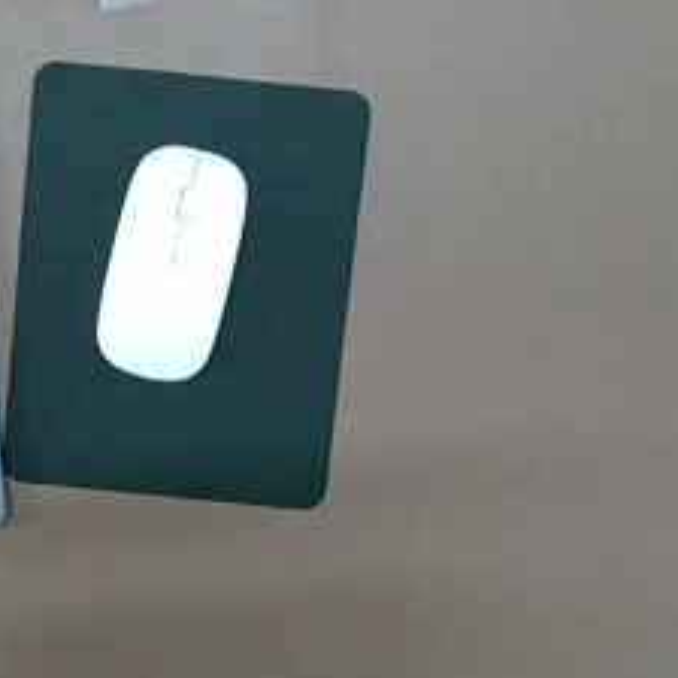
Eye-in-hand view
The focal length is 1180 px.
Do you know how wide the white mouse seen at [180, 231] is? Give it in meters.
0.059 meters
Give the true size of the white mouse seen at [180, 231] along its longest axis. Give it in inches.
4.4 inches
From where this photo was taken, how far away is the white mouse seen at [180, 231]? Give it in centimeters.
56.7 centimeters
